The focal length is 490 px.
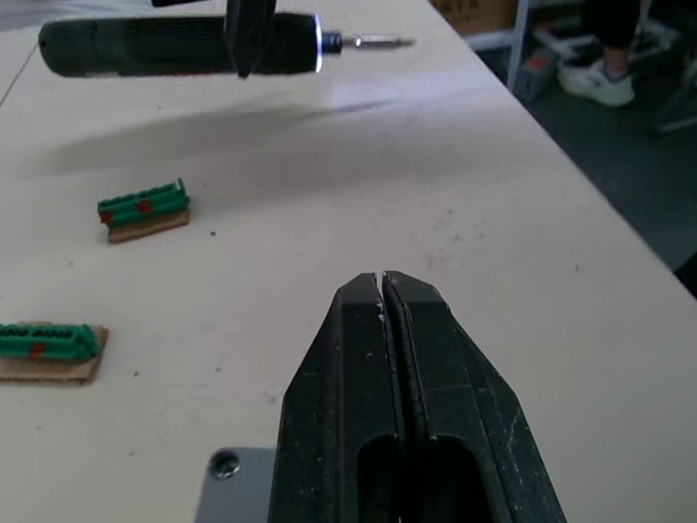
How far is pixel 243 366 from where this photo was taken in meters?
0.210

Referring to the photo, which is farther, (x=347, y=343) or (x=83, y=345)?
(x=83, y=345)

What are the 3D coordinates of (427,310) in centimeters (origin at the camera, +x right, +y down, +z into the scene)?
(1.2, 0.8, 7.6)

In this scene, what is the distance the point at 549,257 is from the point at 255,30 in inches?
8.05

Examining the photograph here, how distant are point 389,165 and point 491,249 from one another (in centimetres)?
8.8

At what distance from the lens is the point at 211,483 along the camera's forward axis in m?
0.126

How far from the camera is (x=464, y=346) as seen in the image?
72 millimetres

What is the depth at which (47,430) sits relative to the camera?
197mm

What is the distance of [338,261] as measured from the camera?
0.248m

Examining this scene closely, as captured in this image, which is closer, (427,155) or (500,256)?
(500,256)

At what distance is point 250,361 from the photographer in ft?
0.695

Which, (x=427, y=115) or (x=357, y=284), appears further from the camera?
(x=427, y=115)

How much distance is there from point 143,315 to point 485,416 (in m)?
0.207

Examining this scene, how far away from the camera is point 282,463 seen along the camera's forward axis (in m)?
0.059

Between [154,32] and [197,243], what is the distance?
0.489ft

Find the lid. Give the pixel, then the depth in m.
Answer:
[227, 495], 0.124 m

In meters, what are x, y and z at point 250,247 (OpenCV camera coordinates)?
(-0.052, -0.007, 0.258)

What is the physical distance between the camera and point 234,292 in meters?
0.238
